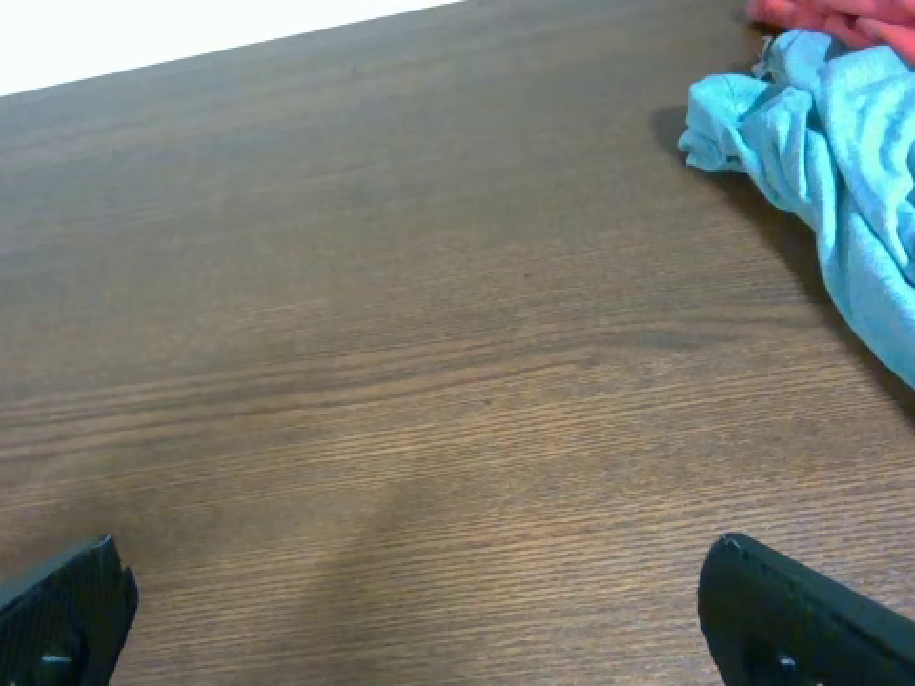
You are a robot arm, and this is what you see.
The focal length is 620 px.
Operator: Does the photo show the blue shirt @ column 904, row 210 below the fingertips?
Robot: No
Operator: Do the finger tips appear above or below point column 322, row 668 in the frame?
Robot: Above
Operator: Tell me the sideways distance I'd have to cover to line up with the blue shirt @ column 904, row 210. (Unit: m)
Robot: Right: 0.200m
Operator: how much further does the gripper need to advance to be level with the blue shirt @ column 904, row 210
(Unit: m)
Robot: 0.179m
